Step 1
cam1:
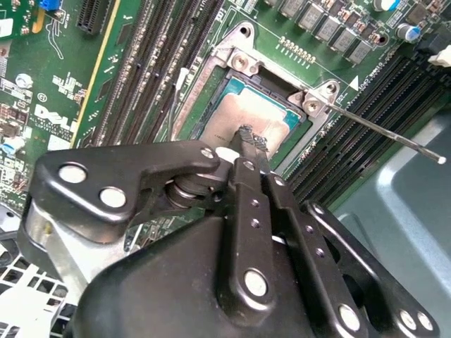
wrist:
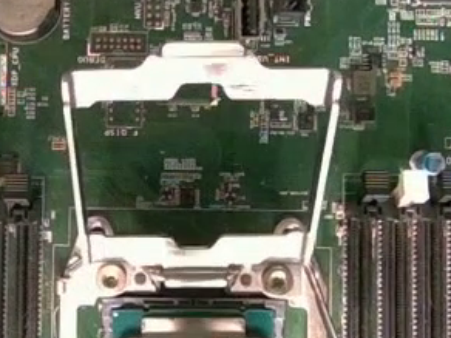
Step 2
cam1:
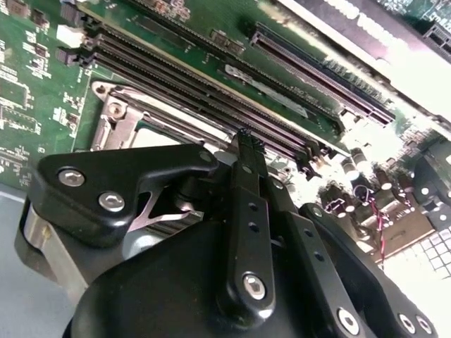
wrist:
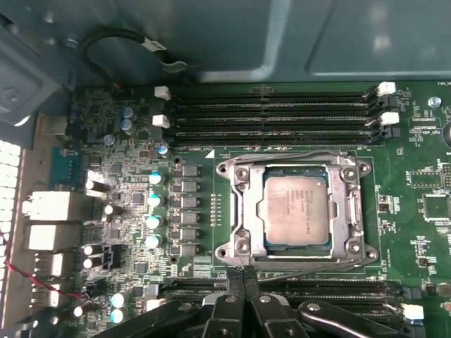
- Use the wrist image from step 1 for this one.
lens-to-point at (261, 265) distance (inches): 7
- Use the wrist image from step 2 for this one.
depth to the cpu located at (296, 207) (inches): 7
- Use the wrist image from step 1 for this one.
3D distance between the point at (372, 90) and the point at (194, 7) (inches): 2
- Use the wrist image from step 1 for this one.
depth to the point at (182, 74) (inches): 5
